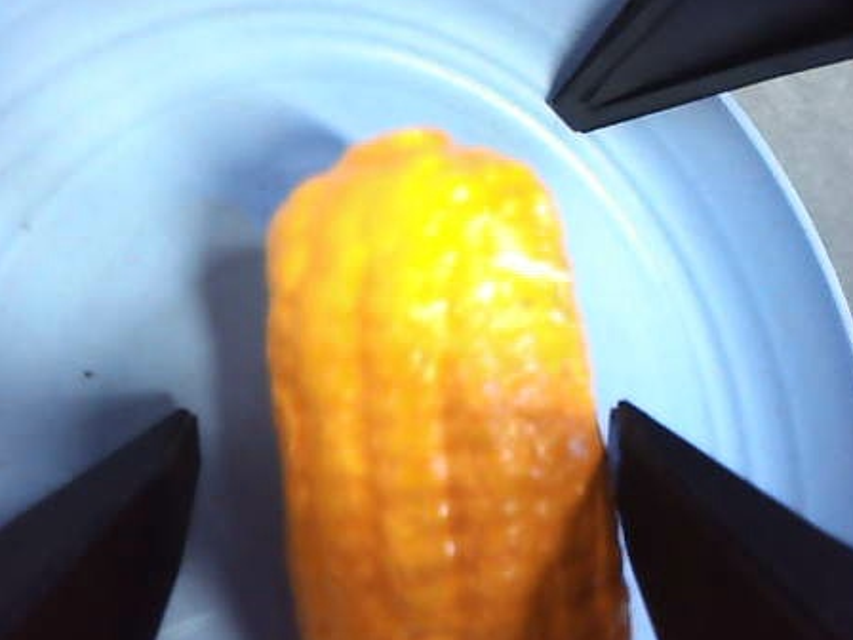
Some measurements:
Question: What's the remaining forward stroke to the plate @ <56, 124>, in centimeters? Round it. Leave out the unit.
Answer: 3

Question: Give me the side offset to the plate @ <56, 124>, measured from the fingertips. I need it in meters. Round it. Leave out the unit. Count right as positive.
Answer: -0.06

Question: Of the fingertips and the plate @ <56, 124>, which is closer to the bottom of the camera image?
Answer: the fingertips

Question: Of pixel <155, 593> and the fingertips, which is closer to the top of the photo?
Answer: the fingertips

